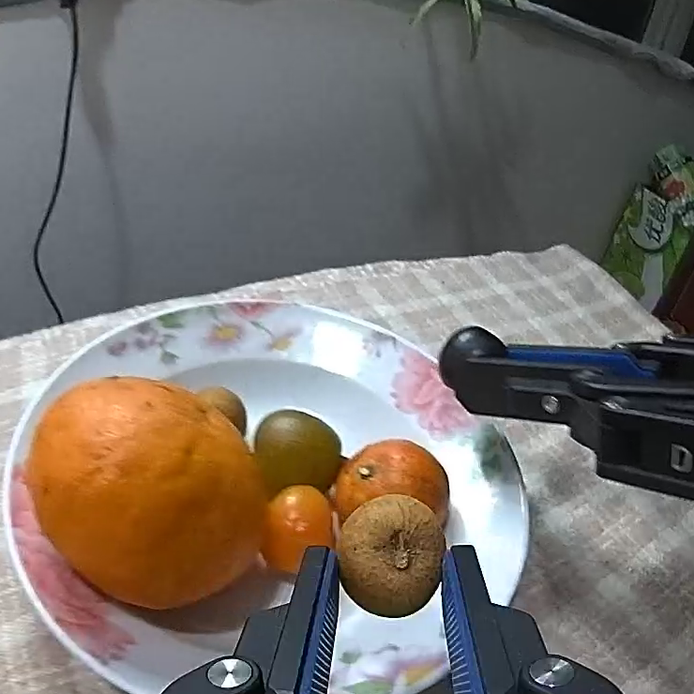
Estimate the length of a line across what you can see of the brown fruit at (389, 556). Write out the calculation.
Real span ≈ 2.7 cm
Endpoints: (379, 614), (401, 494)
Span in pixels = sqrt((401 - 379)^2 + (614 - 494)^2) = 122 px
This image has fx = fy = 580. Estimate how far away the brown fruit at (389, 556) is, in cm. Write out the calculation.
Distance from the camera = focal length * real span / span in pixels = 580 * 2.7 / 122 = 12.8 cm
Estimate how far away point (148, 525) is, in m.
0.13
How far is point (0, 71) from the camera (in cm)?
27.3
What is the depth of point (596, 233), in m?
0.78
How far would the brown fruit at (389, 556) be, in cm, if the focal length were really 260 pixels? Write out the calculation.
Distance from the camera = focal length * real span / span in pixels = 260 * 2.7 / 122 = 5.8 cm
